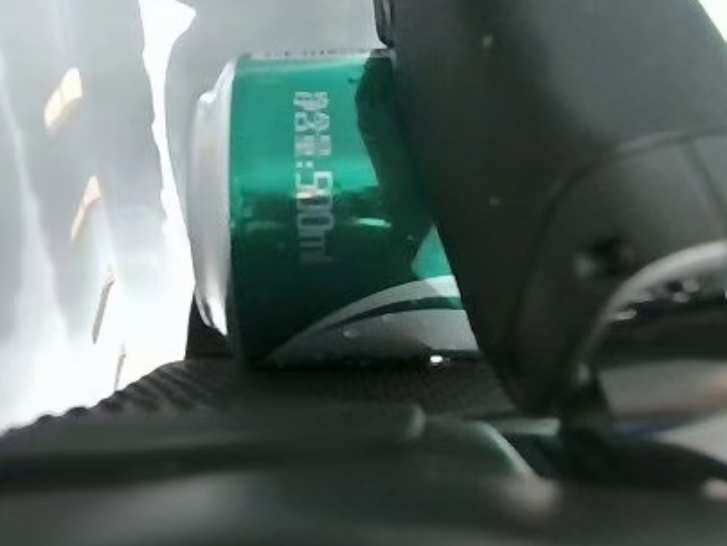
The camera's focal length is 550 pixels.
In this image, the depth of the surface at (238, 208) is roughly 3.0 in.
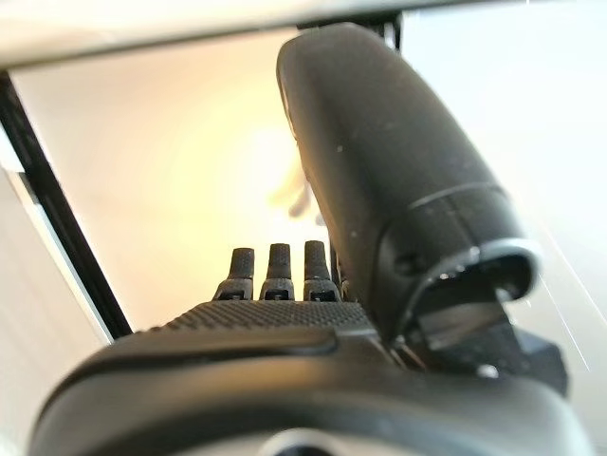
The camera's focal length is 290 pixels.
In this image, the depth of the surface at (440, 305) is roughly 2.1 in.
